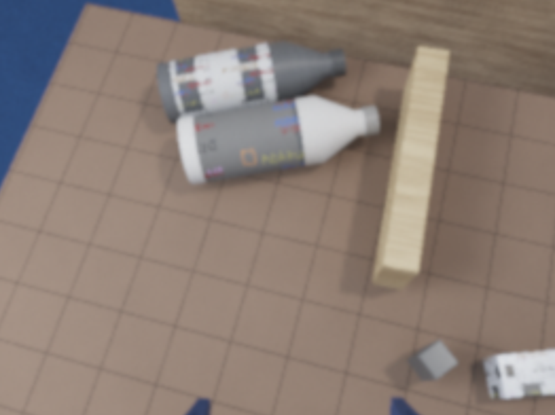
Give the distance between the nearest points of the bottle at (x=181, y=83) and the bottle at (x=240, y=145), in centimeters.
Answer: 0.7
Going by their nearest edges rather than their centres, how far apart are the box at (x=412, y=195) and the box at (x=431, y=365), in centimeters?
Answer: 5.8
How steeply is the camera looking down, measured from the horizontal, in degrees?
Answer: 69
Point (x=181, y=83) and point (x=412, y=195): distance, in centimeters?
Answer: 25.9
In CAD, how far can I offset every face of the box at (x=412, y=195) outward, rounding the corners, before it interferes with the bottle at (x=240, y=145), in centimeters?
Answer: 2.2
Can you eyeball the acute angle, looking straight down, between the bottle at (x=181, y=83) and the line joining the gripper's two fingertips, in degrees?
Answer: 10
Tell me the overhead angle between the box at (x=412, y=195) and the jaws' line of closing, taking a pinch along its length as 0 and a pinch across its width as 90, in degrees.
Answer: 78
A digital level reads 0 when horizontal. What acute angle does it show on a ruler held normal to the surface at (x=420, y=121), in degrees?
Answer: 89
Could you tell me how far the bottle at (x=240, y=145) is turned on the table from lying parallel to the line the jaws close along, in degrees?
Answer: 9
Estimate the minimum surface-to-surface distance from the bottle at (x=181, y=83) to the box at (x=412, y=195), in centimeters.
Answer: 6.7
